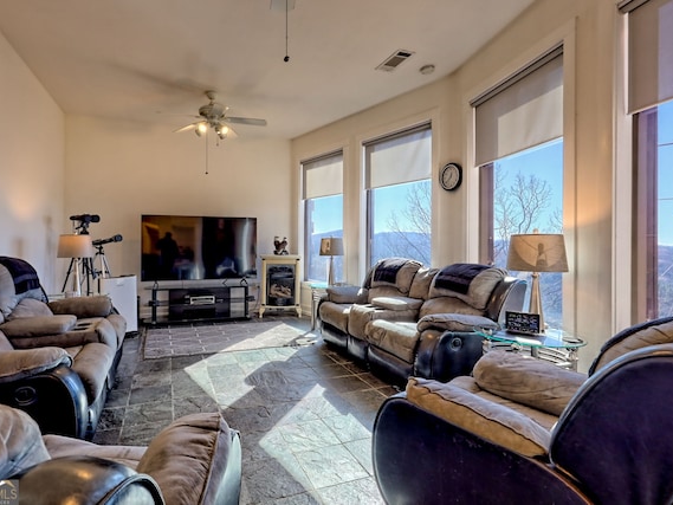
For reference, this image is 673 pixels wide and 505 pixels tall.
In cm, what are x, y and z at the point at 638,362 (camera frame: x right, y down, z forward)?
(66, 24, 85)

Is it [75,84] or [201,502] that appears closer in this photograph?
[201,502]

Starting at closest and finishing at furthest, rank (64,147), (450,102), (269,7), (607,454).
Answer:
(607,454), (269,7), (450,102), (64,147)

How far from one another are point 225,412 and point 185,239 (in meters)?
3.47

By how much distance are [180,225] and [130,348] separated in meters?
1.96

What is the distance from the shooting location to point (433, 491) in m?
1.21

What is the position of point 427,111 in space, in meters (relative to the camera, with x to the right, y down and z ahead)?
(1.02, -1.59, 4.28)

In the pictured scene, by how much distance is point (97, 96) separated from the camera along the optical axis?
14.5 feet

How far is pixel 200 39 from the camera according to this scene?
3.22 meters

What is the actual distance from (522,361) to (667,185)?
55.1 inches

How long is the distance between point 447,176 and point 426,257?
0.99 meters

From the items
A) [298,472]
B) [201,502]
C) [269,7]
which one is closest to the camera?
[201,502]

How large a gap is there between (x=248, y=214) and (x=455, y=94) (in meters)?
3.68

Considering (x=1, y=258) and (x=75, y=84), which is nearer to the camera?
(x=1, y=258)

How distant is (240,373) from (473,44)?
3.62 meters

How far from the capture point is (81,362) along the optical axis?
2.12 metres

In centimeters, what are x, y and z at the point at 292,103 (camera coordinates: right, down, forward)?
(-57, -191, 479)

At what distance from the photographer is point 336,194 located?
5731 mm

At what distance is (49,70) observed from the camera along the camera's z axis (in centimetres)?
373

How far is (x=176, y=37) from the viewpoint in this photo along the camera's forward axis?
317cm

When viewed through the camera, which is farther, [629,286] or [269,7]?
[269,7]

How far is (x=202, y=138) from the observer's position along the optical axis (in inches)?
229

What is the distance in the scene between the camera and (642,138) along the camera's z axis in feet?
7.54
